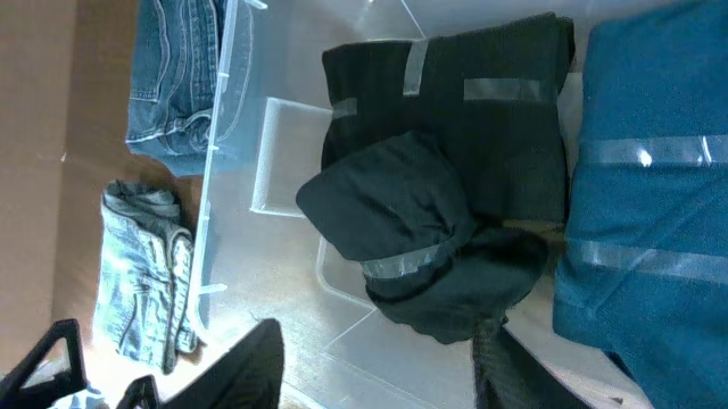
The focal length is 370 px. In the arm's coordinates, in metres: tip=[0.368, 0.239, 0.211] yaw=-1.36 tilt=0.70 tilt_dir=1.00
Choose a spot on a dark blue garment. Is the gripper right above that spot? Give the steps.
Dark blue garment: at (640, 302)
Where the gripper would land: (493, 266)
Offset right in the image: about 0.076 m
Offset up in the image: about -0.012 m
Image right, in the arm's axes = (cos(yaw), sin(yaw)) = (cos(-1.36), sin(-1.36)) = (0.209, -0.978)
Image up, in the arm's axes = (-sin(yaw), cos(yaw)) = (0.978, 0.209)
Move = offset right * image right + offset up * image up = 0.076 * (0.209, -0.978) + (-0.012) * (0.978, 0.209) = (0.004, -0.077) m
Target = tip + move = (0.368, 0.239) + (0.004, -0.077) = (0.372, 0.162) m
Length of the move = sqrt(0.004^2 + (-0.077)^2) = 0.077 m
Lined up (within 0.02 m)? 0.077 >= 0.02, so no
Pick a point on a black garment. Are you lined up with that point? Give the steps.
Black garment: at (496, 131)
Where the gripper would land: (493, 266)
Offset right in the image: about 0.004 m
Offset up in the image: about 0.086 m
Image right, in the arm's axes = (cos(yaw), sin(yaw)) = (cos(-1.36), sin(-1.36)) = (0.209, -0.978)
Image up, in the arm's axes = (-sin(yaw), cos(yaw)) = (0.978, 0.209)
Move = offset right * image right + offset up * image up = 0.004 * (0.209, -0.978) + 0.086 * (0.978, 0.209) = (0.085, 0.014) m
Target = tip + move = (0.368, 0.239) + (0.085, 0.014) = (0.453, 0.253) m
Length of the move = sqrt(0.085^2 + 0.014^2) = 0.086 m
Lined up (within 0.02 m)? 0.086 >= 0.02, so no
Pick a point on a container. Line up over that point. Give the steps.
Container: at (271, 273)
Where the gripper would land: (493, 266)
Offset right in the image: about -0.179 m
Offset up in the image: about -0.017 m
Image right, in the arm's axes = (cos(yaw), sin(yaw)) = (cos(-1.36), sin(-1.36)) = (0.209, -0.978)
Image up, in the arm's axes = (-sin(yaw), cos(yaw)) = (0.978, 0.209)
Move = offset right * image right + offset up * image up = -0.179 * (0.209, -0.978) + (-0.017) * (0.978, 0.209) = (-0.054, 0.172) m
Target = tip + move = (0.368, 0.239) + (-0.054, 0.172) = (0.314, 0.411) m
Length of the move = sqrt((-0.054)^2 + 0.172^2) = 0.180 m
Lined up before moving (within 0.02 m)? 0.180 >= 0.02, so no
